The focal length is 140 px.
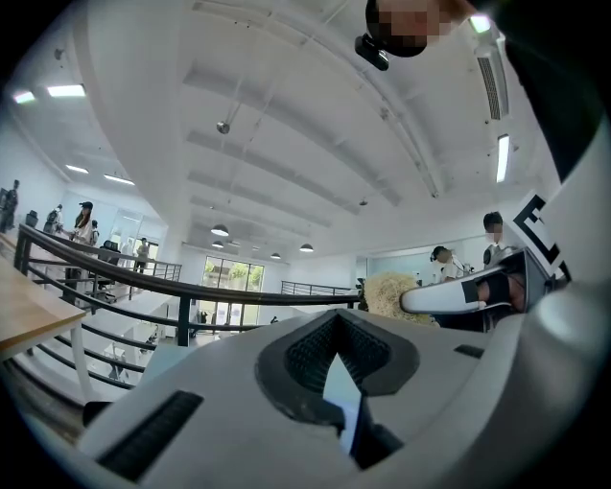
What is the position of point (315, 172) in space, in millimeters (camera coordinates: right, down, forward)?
(252, -1870, 3461)

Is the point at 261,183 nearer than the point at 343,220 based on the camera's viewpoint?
Yes

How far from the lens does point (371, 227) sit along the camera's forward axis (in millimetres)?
4760

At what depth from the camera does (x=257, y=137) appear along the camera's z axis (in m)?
2.498

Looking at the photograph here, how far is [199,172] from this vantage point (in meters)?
3.305

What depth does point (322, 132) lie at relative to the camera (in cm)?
233.2

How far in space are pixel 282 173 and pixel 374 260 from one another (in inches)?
171.32

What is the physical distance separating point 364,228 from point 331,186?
2.052 m

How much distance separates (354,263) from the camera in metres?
5.240

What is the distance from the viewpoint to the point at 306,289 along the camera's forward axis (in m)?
6.208

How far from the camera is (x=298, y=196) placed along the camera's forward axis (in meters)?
4.420

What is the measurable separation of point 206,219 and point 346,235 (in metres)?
5.817

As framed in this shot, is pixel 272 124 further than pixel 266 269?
No

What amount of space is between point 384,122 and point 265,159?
8.790ft

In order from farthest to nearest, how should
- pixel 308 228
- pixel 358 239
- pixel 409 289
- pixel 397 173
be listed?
pixel 308 228 > pixel 358 239 > pixel 397 173 > pixel 409 289

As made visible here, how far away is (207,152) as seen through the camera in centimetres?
268.1

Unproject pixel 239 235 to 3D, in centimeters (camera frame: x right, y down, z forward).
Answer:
(-305.1, -41.1, 626.8)

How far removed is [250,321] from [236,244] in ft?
12.327

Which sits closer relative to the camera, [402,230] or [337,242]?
[402,230]

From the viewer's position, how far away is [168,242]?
3.765 metres

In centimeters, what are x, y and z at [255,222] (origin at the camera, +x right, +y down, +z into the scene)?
(-203.9, -88.0, 565.3)

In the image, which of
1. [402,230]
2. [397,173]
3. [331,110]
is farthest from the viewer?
[402,230]

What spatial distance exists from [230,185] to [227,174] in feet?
1.572
